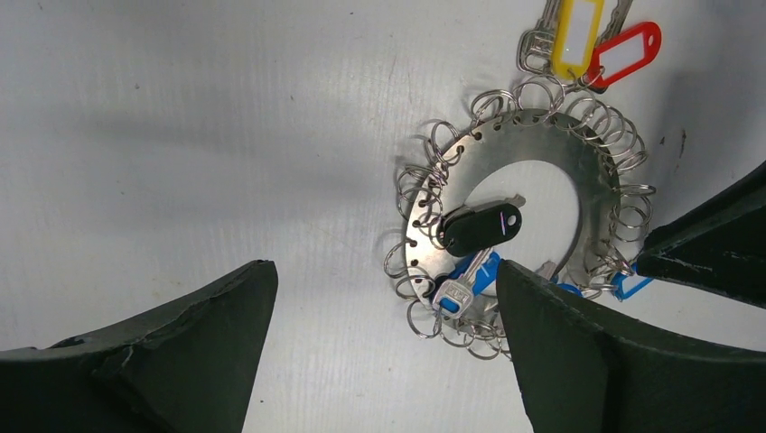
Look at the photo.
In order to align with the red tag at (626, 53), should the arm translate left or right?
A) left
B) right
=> B) right
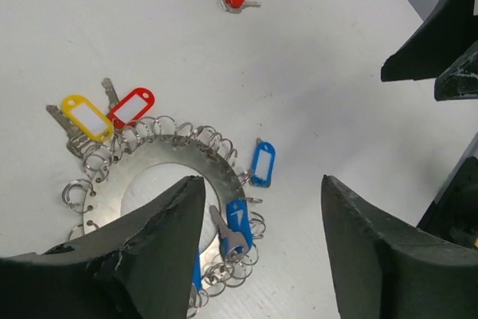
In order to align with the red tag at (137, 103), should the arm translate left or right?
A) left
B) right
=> A) left
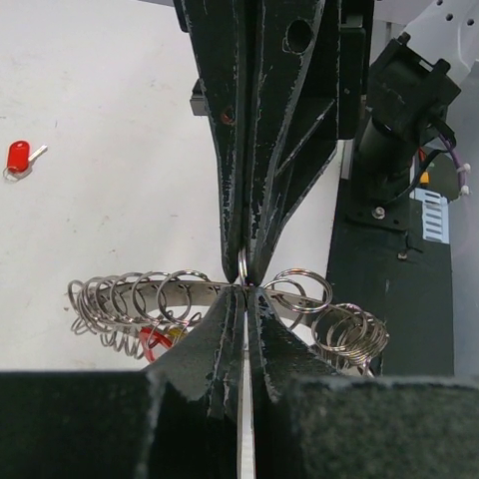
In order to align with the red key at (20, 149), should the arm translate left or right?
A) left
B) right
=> A) left
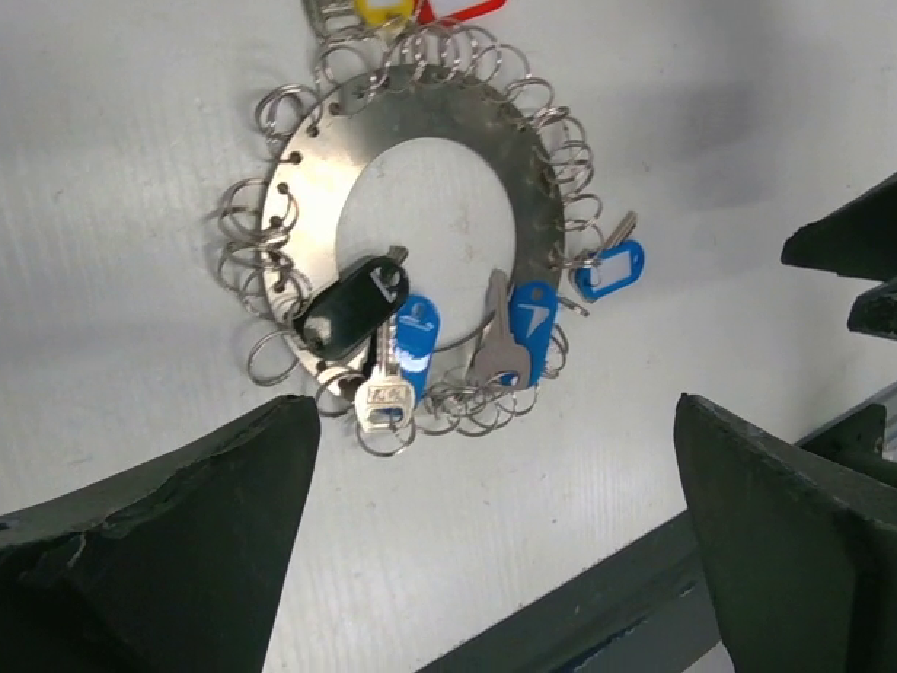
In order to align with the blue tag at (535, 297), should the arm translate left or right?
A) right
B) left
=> A) right
